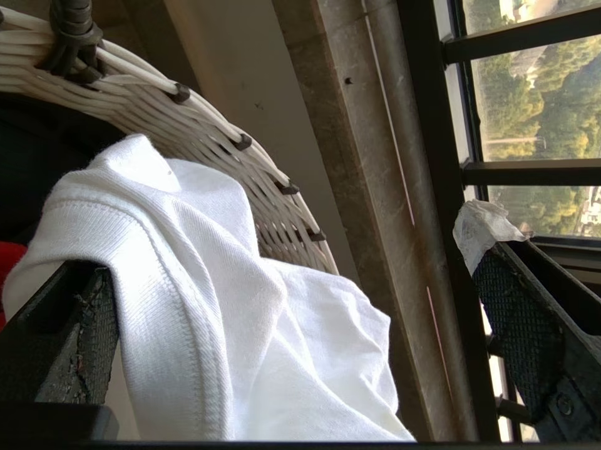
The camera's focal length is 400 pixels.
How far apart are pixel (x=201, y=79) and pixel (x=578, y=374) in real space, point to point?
0.463 meters

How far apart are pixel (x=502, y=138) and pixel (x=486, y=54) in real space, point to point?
0.113 meters

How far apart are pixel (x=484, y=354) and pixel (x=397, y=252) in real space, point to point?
0.224 meters

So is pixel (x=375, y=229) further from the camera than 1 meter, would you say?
No

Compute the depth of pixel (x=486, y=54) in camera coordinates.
0.371 meters

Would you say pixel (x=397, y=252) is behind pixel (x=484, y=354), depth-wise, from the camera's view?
No

